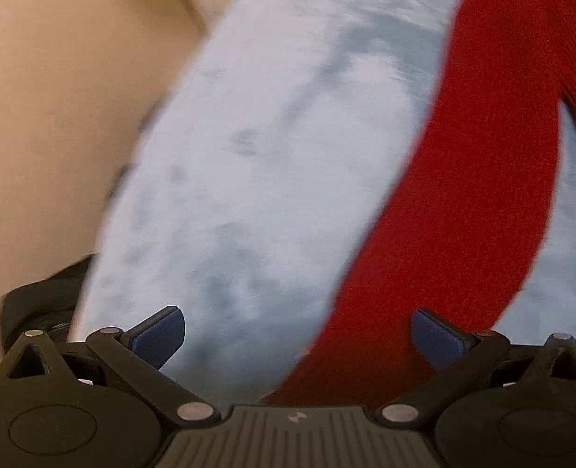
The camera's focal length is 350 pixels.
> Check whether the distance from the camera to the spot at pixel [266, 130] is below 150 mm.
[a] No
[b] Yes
[a]
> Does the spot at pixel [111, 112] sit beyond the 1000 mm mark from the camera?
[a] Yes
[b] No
[b]
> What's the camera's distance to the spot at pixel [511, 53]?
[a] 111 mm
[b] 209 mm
[b]
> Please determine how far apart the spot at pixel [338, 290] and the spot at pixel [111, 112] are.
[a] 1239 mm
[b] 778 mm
[b]
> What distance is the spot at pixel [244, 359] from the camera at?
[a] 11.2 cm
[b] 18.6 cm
[b]
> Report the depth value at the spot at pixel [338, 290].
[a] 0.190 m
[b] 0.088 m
[a]
